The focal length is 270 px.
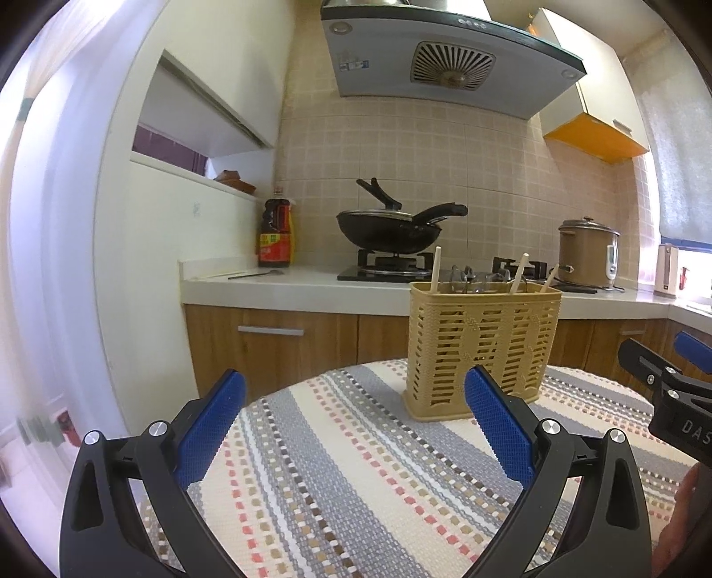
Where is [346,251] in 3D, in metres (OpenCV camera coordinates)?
(-0.035, -0.170, 1.076)

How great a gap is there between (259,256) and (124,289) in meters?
0.591

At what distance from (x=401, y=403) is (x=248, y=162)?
3.616 feet

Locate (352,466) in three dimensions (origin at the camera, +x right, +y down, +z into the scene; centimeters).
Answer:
(-0.3, 15.3, 21.0)

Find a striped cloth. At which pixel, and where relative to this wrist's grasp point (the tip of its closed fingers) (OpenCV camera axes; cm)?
(356, 467), offset (0.1, 11.9, 7.8)

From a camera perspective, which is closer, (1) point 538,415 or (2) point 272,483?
(2) point 272,483

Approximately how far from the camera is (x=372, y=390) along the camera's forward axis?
343 mm

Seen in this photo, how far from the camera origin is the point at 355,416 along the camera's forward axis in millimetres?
288

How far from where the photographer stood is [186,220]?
522mm

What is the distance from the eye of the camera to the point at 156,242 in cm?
42.8

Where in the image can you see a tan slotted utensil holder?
(483, 349)

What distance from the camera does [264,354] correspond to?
543 mm

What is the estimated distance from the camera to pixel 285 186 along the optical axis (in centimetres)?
104.7

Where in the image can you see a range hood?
[449, 58]

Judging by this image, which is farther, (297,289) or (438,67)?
(438,67)

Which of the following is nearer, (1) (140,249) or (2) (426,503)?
(2) (426,503)

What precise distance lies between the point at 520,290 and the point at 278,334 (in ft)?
1.421

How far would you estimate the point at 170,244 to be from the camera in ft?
1.561

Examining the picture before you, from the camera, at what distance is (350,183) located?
40.64 inches

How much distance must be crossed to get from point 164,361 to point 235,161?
908mm
